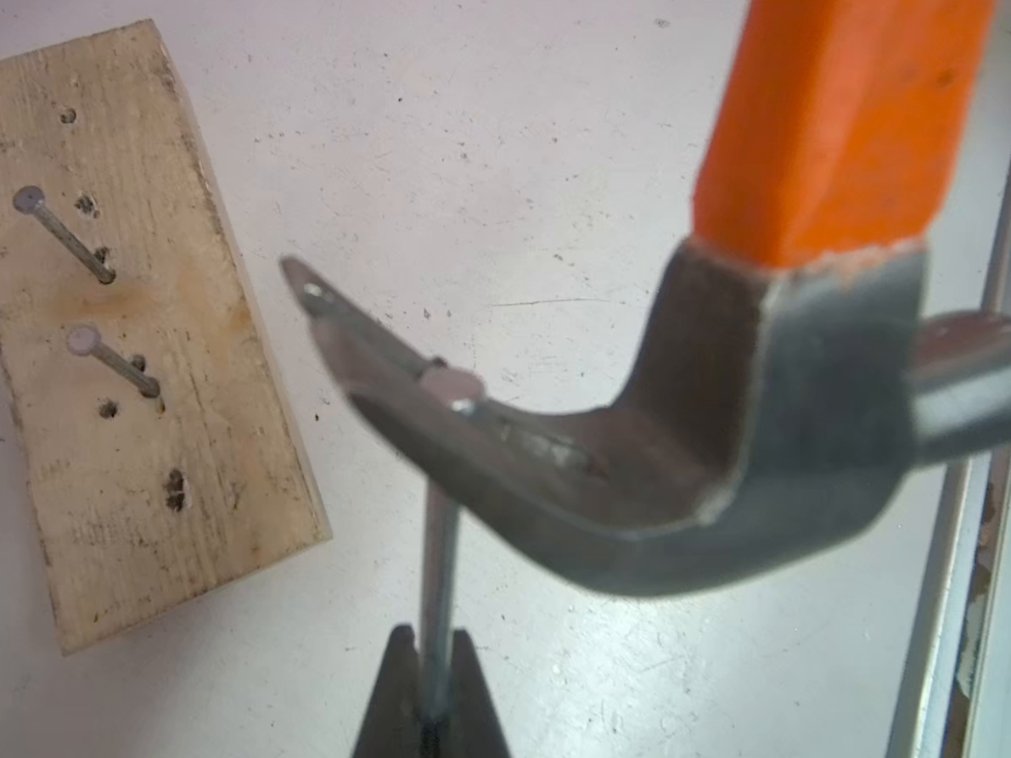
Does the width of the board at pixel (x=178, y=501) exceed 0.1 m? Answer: no
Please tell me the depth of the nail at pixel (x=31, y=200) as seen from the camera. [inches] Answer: I'd estimate 6.0 in.
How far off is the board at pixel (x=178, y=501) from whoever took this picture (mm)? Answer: It's about 176 mm away.
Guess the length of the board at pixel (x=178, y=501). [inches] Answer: Around 7.8 in, longest side.
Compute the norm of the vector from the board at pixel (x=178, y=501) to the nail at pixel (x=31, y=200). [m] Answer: I get 0.090 m.
